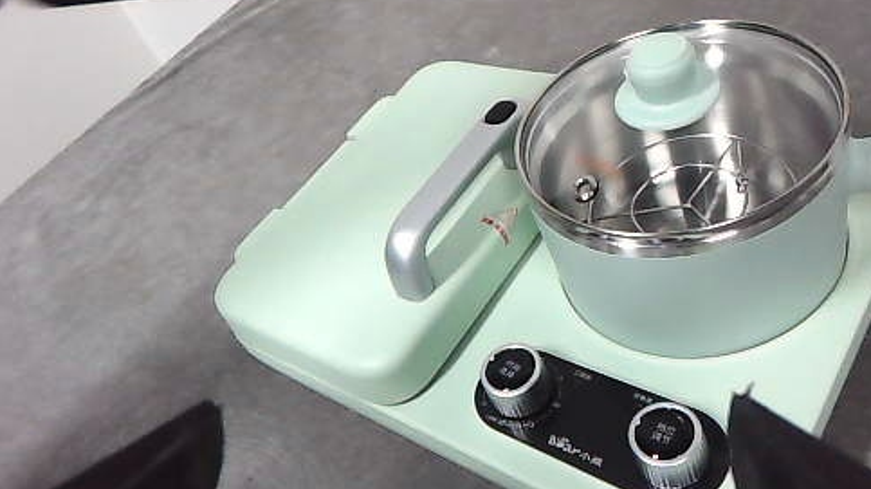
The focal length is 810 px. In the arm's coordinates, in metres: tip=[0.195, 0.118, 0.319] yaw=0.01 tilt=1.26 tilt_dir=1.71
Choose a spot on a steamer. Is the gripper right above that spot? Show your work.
Steamer: at (704, 273)
Spot straight below the gripper: below the picture
Gap right in the picture ≈ 0.045 m
Gap up in the picture ≈ 0.184 m
Picture right, in the arm's axes = (cos(yaw), sin(yaw)) = (cos(0.01), sin(0.01)) = (1.000, 0.010)
Picture up, in the arm's axes = (-sin(yaw), cos(yaw)) = (-0.010, 1.000)
Move = gap right × picture right + gap up × picture up = 0.045 × (1.000, 0.010) + 0.184 × (-0.010, 1.000) = (0.043, 0.184) m
Goal = tip + move = (0.195, 0.118) + (0.043, 0.184) = (0.238, 0.302) m
Distance to move = √(0.043² + 0.184²) = 0.189 m
Lined up (within 0.02 m)? 0.189 ≥ 0.02, so no
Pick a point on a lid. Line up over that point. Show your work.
Lid: at (680, 132)
Spot straight below the gripper: below the picture
Gap right in the picture ≈ 0.052 m
Gap up in the picture ≈ 0.243 m
Picture right, in the arm's axes = (cos(yaw), sin(yaw)) = (cos(0.01), sin(0.01)) = (1.000, 0.010)
Picture up, in the arm's axes = (-sin(yaw), cos(yaw)) = (-0.010, 1.000)
Move = gap right × picture right + gap up × picture up = 0.052 × (1.000, 0.010) + 0.243 × (-0.010, 1.000) = (0.050, 0.244) m
Goal = tip + move = (0.195, 0.118) + (0.050, 0.244) = (0.245, 0.362) m
Distance to move = √(0.050² + 0.244²) = 0.249 m
Lined up already (within 0.02 m)? 0.249 ≥ 0.02, so no
